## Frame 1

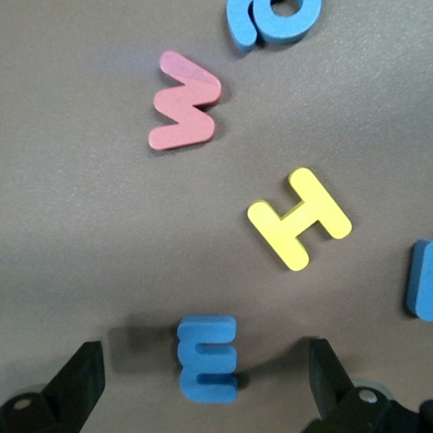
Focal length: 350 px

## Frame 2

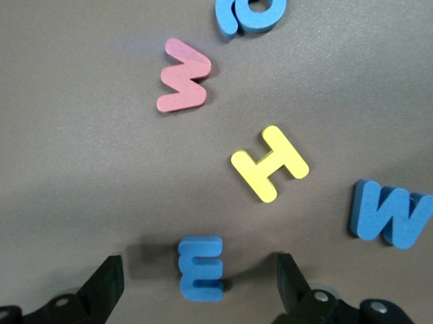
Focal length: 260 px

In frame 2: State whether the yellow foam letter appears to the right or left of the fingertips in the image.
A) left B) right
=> B
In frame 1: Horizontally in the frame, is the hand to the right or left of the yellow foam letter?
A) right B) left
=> B
